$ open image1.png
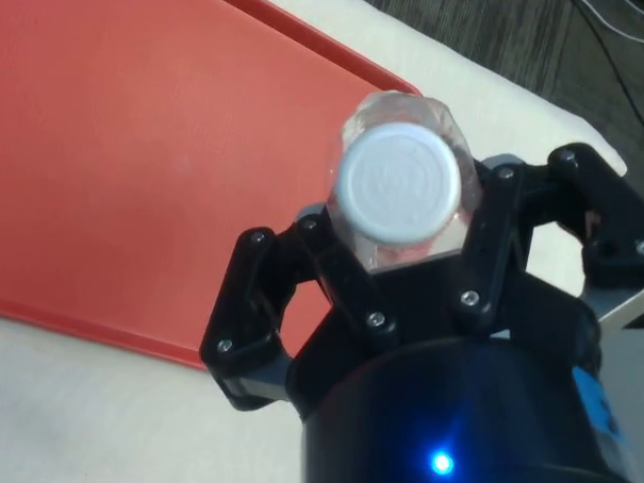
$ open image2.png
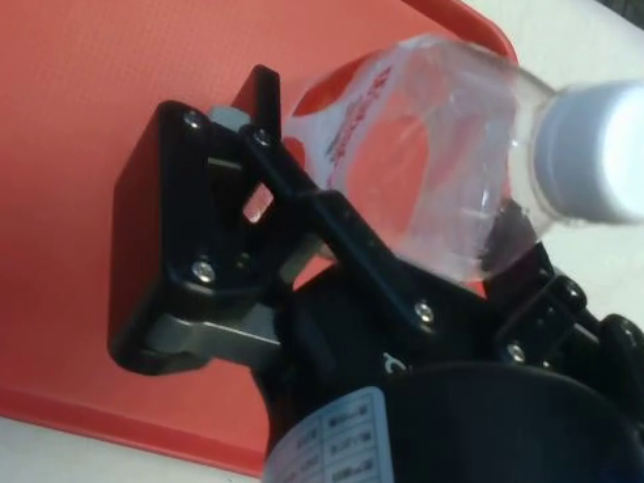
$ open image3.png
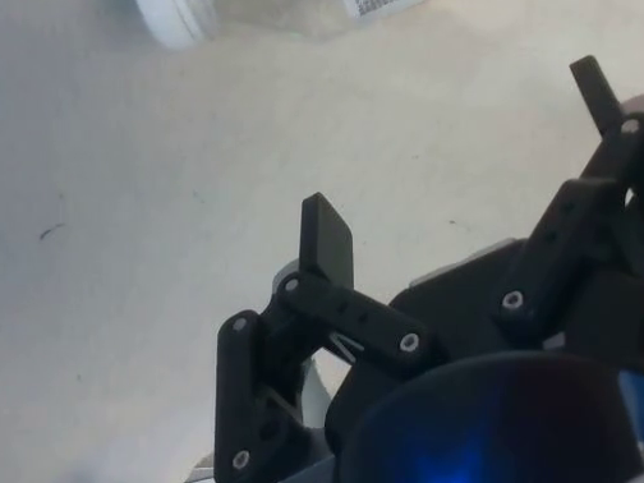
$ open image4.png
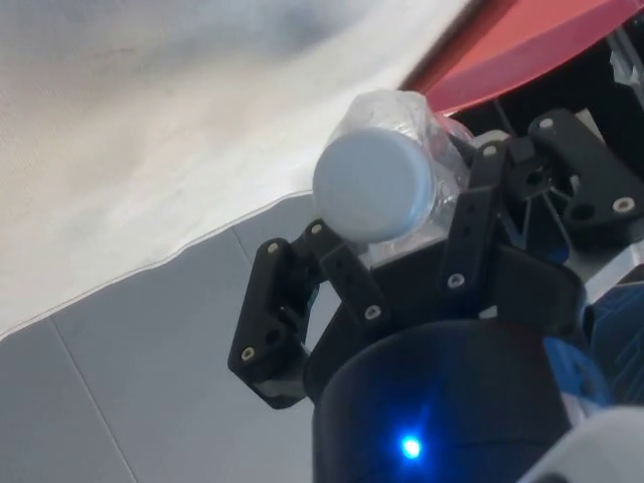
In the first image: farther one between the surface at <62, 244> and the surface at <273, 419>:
The surface at <273, 419>
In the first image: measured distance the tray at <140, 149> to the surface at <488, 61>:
1.31 metres
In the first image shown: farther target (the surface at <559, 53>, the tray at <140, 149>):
The surface at <559, 53>
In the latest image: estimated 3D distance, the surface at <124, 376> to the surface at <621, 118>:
1.58 metres
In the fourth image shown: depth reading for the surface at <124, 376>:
1.15 metres
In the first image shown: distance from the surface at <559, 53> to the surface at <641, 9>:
0.36 metres
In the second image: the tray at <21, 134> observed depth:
0.33 metres
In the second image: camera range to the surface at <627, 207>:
0.18 metres
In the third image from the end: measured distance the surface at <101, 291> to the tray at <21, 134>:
0.07 metres
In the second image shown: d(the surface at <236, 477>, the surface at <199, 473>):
0.02 metres
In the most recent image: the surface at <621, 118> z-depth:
1.85 metres
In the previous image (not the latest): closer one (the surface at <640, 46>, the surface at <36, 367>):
The surface at <640, 46>
